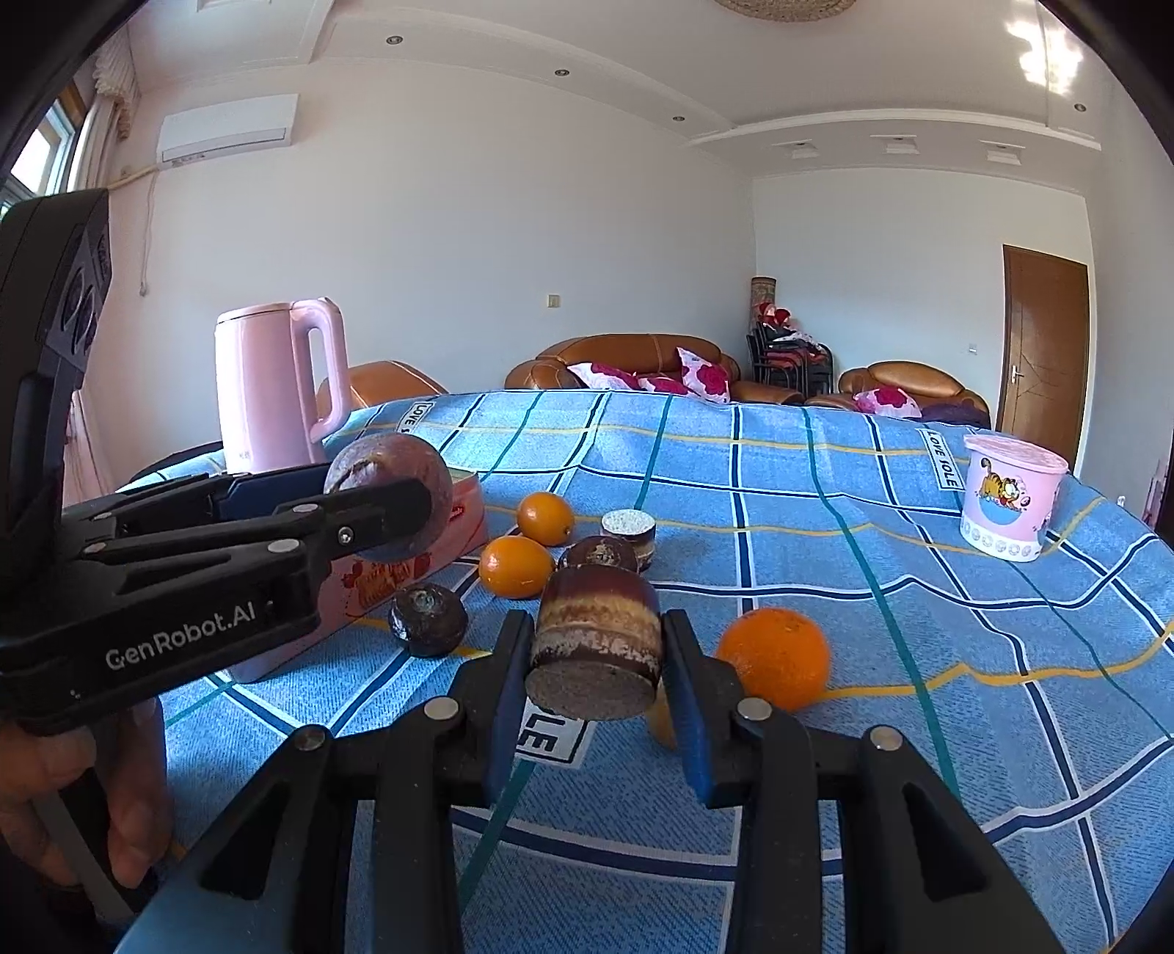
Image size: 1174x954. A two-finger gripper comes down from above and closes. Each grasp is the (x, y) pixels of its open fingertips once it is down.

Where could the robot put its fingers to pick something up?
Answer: [[379, 669], [482, 597]]

